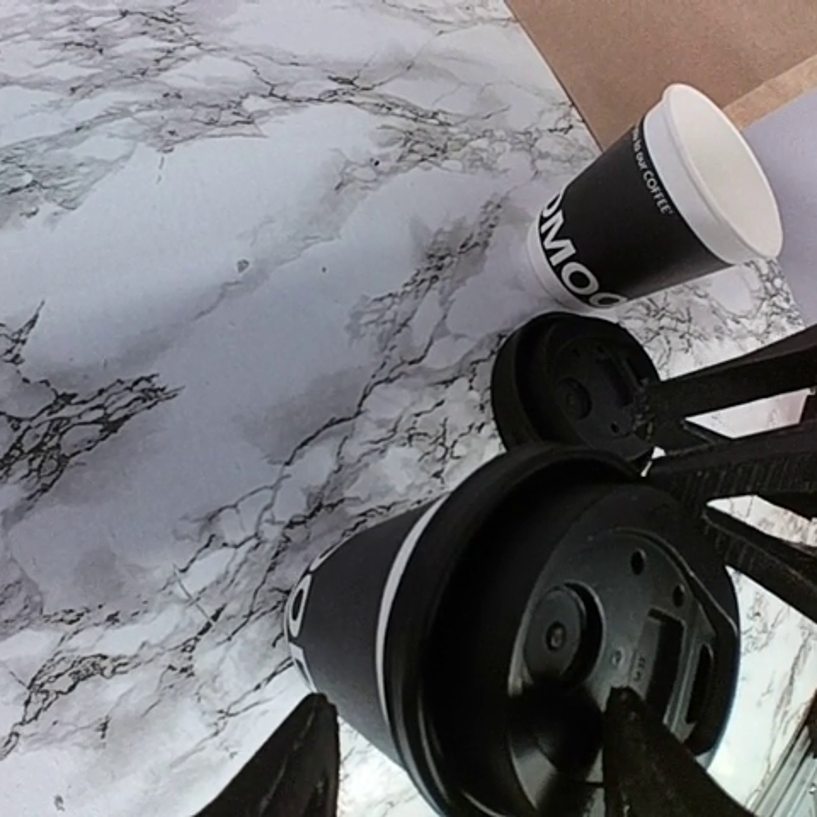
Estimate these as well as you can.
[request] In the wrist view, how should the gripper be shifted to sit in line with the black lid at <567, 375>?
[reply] 4.4 centimetres to the right, 0.2 centimetres up
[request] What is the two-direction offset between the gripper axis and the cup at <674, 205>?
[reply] 8.4 centimetres to the right, 7.8 centimetres up
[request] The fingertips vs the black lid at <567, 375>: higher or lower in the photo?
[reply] lower
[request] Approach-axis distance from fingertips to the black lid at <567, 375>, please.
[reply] ~17.0 centimetres
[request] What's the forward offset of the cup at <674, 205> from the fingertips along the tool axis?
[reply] ~16.6 centimetres
